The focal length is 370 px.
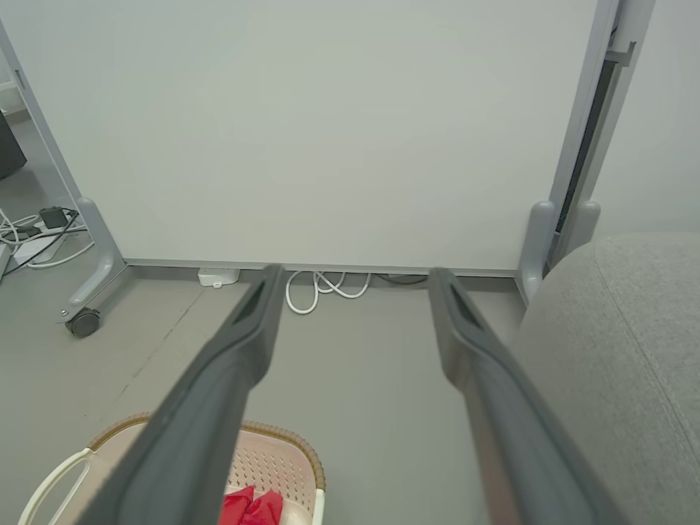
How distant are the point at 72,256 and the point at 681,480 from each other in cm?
134.8

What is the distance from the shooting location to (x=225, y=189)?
0.74 meters

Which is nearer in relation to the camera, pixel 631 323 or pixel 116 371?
pixel 631 323

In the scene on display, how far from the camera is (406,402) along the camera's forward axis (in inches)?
24.56

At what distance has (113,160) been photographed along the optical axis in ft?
2.43

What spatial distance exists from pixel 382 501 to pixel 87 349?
0.68m

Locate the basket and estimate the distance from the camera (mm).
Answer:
[273,457], 458 mm

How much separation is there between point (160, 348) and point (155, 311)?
0.411 ft

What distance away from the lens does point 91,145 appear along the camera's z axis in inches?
28.52

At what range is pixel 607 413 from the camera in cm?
26.8

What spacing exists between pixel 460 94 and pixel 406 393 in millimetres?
512

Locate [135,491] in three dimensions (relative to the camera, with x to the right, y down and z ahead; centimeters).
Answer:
(-3.2, 3.4, 5.4)

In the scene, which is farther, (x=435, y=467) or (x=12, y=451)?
(x=12, y=451)

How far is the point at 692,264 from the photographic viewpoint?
31.6 cm

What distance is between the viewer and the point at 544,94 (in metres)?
0.55

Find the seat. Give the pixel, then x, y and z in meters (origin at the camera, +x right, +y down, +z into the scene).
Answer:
[689, 351], at (0.249, 0.065, 0.249)

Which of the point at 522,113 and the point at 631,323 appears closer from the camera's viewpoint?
the point at 631,323

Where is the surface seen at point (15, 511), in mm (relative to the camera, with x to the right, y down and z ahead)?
(-495, 370, 517)

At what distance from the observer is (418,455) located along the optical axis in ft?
1.81
